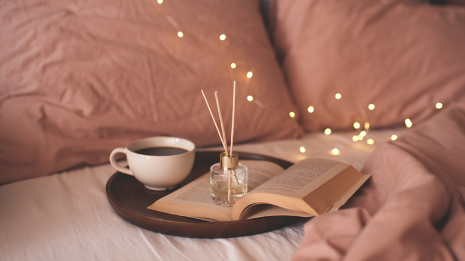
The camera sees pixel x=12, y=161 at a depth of 77.2 cm.
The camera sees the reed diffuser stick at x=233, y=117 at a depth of 68.5 cm.
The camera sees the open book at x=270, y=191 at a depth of 60.5 cm.
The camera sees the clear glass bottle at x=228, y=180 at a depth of 67.3 cm.
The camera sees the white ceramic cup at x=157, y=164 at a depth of 69.1 cm.
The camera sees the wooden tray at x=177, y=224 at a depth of 61.0 cm.
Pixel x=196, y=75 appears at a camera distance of 93.0 cm.
